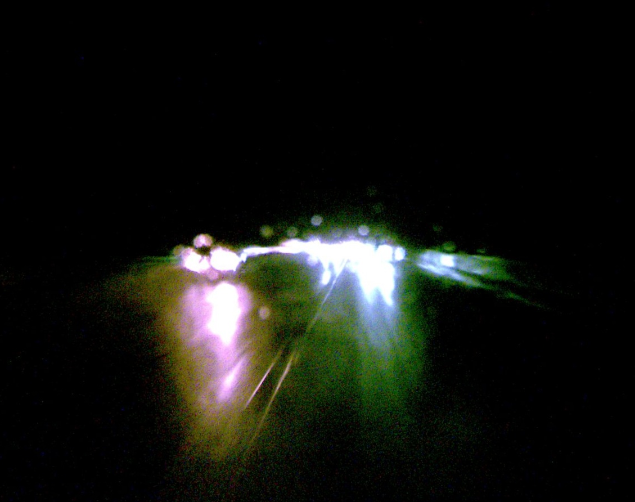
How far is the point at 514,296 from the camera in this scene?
12.6 metres

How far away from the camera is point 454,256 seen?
21.7m

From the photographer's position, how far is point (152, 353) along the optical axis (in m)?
8.16

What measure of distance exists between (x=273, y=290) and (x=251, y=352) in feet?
32.8

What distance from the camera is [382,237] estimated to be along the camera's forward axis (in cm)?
373

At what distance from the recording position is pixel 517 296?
1243 centimetres

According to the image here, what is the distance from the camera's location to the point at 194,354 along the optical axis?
7978mm

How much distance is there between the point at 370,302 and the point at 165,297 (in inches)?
280

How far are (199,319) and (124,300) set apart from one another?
227 inches

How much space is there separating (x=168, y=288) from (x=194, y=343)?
38.6 feet

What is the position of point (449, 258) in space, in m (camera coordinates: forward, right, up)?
(22.91, 5.97, -0.33)

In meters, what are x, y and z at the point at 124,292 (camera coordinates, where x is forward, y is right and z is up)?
(18.93, -6.97, -1.50)

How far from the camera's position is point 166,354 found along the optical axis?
8096 millimetres

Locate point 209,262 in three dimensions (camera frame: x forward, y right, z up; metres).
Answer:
(23.98, -4.98, -0.52)

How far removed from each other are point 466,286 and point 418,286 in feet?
5.33

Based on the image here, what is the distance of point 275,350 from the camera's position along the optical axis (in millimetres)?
7921

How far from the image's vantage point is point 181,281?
78.1ft

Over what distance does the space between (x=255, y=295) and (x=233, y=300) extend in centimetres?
120

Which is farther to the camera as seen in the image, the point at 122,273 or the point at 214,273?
the point at 122,273
